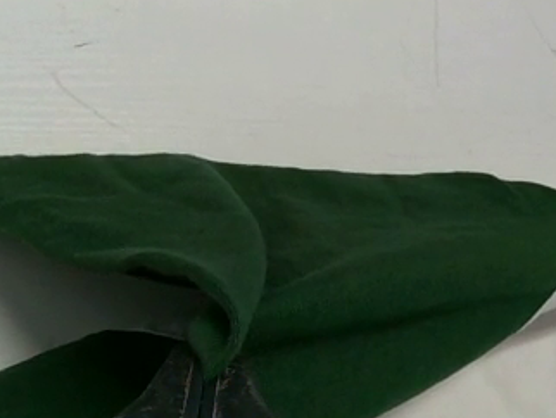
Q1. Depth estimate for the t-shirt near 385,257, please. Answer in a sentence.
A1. The distance between the lens and the t-shirt near 385,257 is 22.5 cm.

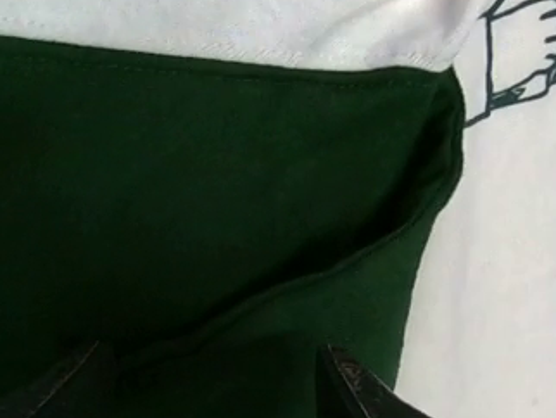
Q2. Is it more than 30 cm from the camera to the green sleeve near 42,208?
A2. no

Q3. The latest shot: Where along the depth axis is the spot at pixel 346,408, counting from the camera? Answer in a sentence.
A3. The depth of the spot at pixel 346,408 is 10.3 cm.

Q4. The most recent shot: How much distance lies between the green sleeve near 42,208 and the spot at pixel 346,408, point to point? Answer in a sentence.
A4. Taking depth into account, the green sleeve near 42,208 and the spot at pixel 346,408 are 8.1 cm apart.

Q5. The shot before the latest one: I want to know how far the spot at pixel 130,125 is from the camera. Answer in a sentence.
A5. Looking through the camera, the spot at pixel 130,125 is about 30.2 cm away.

